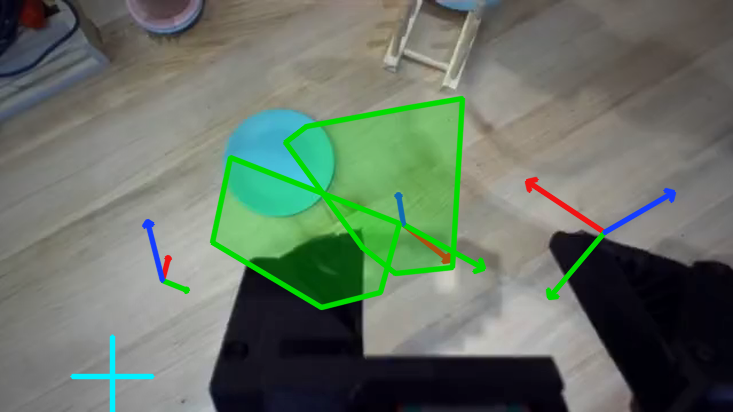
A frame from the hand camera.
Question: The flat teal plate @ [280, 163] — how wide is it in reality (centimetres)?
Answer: 11.7

